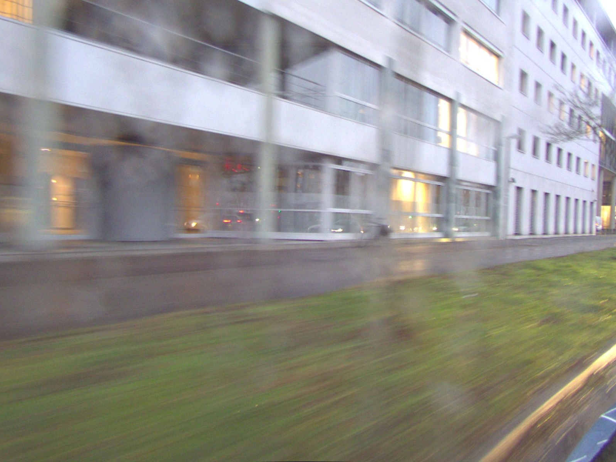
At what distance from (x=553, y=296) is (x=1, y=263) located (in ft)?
31.3

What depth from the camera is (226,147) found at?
1210 cm

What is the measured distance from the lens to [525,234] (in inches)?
956

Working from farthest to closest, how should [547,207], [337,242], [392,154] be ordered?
[547,207], [392,154], [337,242]

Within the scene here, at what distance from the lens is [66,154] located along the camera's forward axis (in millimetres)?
15621

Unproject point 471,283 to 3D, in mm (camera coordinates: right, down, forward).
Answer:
(2858, 883, 6687)

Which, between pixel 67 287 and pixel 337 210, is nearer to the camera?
pixel 67 287

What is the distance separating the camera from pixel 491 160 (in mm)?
20789

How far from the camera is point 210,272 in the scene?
6353 millimetres

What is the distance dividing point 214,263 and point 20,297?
136 inches

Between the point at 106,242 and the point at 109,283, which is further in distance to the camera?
the point at 106,242

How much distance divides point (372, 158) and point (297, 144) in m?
3.67

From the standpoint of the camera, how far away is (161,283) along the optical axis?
544cm

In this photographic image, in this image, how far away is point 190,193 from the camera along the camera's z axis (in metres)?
19.1

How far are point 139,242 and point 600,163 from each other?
4309 cm

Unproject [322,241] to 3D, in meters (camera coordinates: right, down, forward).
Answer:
(0.48, 0.31, 12.39)

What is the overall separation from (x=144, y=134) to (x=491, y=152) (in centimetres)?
1783

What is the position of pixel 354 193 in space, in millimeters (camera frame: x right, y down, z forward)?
(1661, -1299, 13738)

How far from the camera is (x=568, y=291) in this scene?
6.92 metres

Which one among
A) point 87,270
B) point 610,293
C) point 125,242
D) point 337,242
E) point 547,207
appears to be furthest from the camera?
point 547,207

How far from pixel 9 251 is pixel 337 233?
29.3ft

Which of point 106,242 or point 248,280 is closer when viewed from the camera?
point 248,280

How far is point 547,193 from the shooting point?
88.1ft
